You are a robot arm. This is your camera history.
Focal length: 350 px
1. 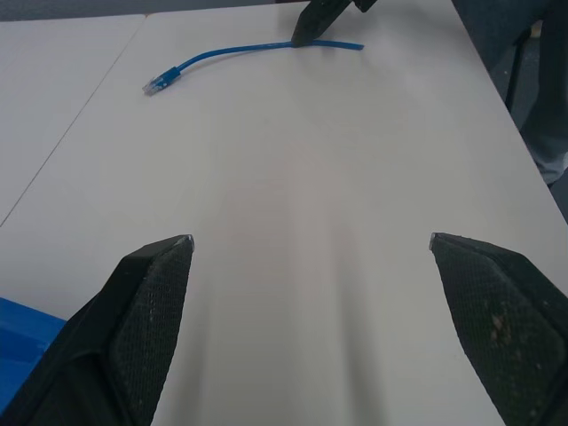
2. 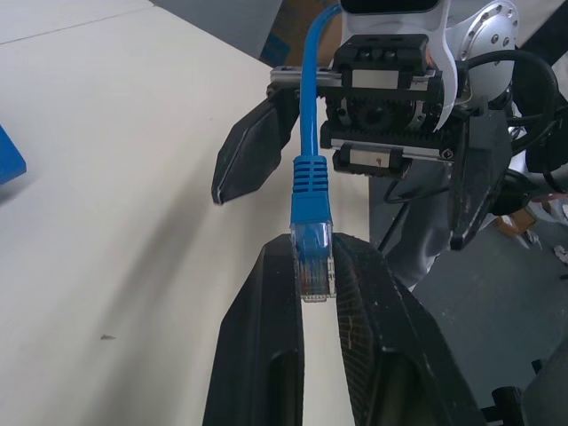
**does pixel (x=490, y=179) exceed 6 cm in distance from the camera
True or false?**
True

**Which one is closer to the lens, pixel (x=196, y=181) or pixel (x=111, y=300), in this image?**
Pixel (x=111, y=300)

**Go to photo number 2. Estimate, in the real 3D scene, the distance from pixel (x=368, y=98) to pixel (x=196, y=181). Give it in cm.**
18.9 cm

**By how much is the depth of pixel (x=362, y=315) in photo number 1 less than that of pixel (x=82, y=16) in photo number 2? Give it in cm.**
21.1 cm

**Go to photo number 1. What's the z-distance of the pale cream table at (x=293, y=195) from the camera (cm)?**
25.8 cm

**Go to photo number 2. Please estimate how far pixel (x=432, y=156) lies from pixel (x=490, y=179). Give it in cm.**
4.2 cm

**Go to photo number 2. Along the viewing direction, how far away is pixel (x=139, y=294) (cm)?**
21.4 cm

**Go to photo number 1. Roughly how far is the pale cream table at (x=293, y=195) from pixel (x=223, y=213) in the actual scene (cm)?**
5.2 cm

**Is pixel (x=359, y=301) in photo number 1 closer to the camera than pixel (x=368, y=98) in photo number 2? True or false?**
False

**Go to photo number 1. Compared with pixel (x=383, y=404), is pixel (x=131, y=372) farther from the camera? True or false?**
False

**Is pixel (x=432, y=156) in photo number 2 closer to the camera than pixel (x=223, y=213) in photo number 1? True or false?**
True

